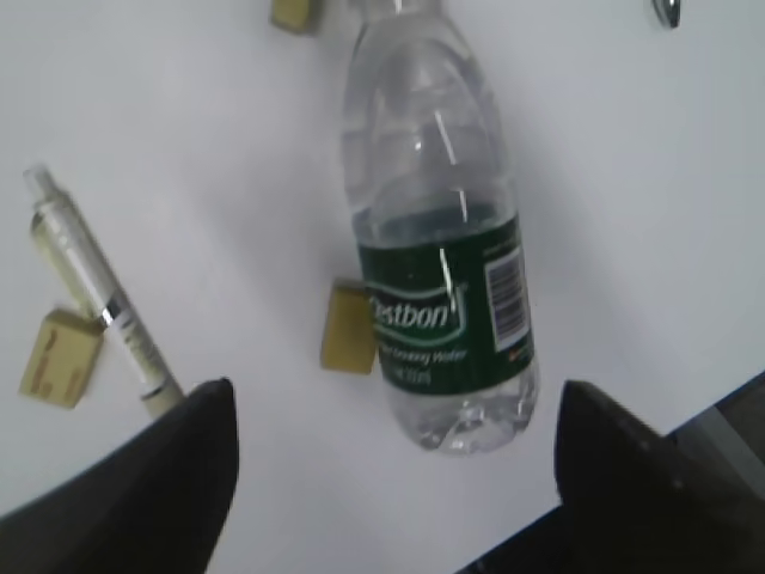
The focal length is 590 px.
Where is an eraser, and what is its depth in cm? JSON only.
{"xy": [56, 376], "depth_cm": 22.7}
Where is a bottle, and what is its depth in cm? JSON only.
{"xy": [432, 200], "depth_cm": 18.6}
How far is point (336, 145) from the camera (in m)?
0.230
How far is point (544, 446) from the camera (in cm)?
28.2
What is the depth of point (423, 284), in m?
0.184
